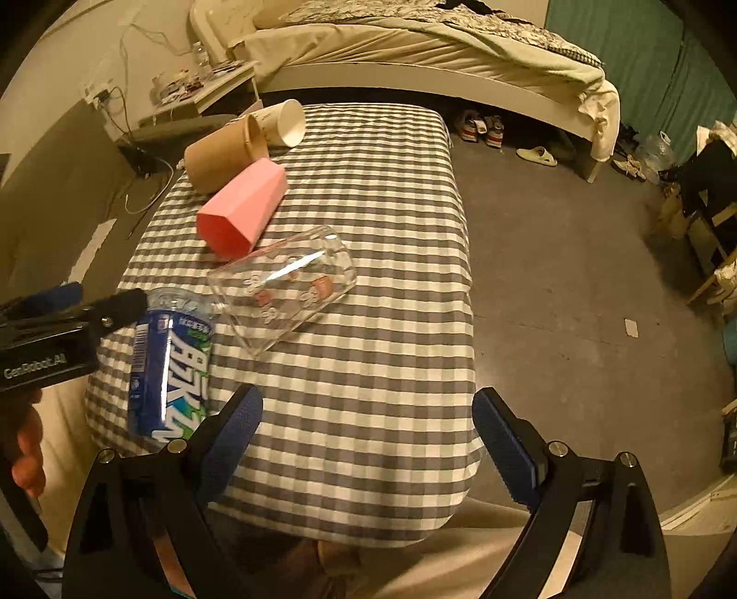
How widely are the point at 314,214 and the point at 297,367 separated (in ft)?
0.51

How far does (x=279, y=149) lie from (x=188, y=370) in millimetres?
319

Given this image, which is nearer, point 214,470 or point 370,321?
point 214,470

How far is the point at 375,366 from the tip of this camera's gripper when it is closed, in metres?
0.08

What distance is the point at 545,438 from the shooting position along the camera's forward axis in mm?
607

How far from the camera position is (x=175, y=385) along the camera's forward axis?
0.15 meters

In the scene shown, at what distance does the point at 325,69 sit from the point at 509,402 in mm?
1493

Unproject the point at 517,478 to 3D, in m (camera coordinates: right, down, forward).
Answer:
(0.044, 0.050, 0.065)

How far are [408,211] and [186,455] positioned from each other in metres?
0.27

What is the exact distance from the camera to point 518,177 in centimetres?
106.0

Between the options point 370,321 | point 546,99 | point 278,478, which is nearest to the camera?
point 278,478

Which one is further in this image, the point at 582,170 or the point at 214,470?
the point at 582,170

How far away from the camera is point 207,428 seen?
7.4 centimetres

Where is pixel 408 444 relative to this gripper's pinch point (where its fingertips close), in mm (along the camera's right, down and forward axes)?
(26, 57, 49)

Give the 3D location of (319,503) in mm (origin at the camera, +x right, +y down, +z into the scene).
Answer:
(-33, 134, 160)

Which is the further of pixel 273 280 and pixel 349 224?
pixel 349 224

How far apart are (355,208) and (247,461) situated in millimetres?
249

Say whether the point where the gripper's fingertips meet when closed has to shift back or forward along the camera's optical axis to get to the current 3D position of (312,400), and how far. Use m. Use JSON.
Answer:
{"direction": "forward", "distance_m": 0.065}

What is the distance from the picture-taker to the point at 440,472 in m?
0.17

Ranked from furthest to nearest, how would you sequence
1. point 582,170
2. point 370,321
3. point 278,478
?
point 582,170, point 370,321, point 278,478

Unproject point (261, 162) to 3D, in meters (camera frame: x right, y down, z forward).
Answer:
(-0.108, -0.148, 0.247)

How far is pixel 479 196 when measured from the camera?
1.00 m

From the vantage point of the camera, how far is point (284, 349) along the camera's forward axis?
0.698ft

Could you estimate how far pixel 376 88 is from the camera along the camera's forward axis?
1215 mm

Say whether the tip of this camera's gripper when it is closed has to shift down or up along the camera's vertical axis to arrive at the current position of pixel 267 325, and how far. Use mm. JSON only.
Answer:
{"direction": "up", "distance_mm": 26}

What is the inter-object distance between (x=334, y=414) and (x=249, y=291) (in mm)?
101

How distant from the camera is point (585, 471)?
52 mm
